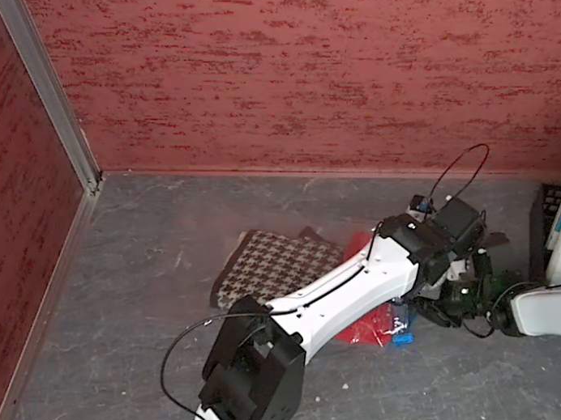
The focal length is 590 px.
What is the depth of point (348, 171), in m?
1.261
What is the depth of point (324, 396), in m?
0.930
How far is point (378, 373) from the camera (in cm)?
95.7
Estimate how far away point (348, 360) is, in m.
0.970
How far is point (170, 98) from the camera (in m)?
1.113
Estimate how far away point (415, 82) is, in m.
1.077
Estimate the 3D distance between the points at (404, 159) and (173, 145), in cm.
48.1
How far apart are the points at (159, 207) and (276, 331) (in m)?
0.688
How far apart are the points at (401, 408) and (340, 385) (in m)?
0.105
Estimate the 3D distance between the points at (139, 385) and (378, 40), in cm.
69.6
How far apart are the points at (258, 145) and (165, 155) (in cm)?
20.0
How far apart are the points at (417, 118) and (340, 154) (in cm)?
17.7
